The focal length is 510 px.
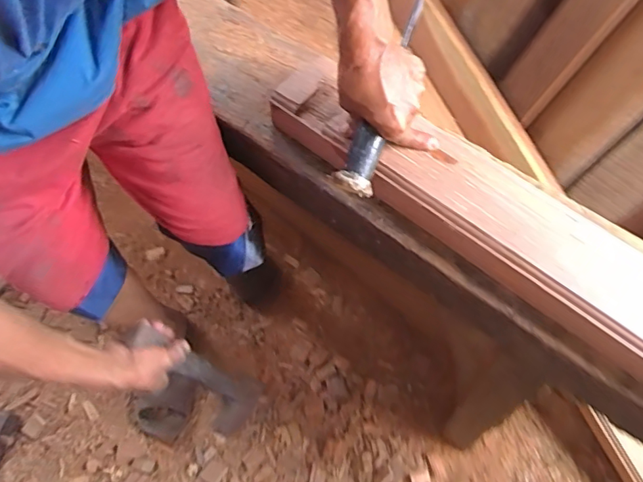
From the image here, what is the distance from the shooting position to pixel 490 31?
1.012m

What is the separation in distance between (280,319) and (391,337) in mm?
263

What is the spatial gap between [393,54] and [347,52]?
0.051 metres

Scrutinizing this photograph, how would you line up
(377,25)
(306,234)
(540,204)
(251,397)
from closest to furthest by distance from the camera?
(377,25), (540,204), (251,397), (306,234)

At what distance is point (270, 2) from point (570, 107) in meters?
0.670

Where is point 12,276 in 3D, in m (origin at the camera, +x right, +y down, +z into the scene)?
(-0.412, 0.048, 0.697)

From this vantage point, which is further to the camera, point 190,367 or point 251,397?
point 251,397

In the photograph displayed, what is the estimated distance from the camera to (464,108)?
1.024 m

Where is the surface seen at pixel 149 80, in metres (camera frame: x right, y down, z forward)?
(-0.192, -0.180, 0.577)

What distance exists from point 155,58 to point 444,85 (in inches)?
25.45

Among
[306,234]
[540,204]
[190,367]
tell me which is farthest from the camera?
[306,234]

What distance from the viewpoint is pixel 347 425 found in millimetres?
1051

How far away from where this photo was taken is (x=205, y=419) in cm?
110.0

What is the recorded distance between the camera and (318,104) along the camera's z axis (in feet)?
2.077

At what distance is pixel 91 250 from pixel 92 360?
17.9 cm

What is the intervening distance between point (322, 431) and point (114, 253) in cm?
54.5

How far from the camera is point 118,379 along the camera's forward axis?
0.628 meters

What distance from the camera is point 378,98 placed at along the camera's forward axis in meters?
0.509

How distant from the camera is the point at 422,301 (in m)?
1.105

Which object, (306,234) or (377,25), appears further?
(306,234)

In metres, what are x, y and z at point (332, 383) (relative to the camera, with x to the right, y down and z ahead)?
(0.025, 0.310, 1.099)

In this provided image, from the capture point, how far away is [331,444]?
3.401ft

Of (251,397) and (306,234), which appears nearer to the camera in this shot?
(251,397)
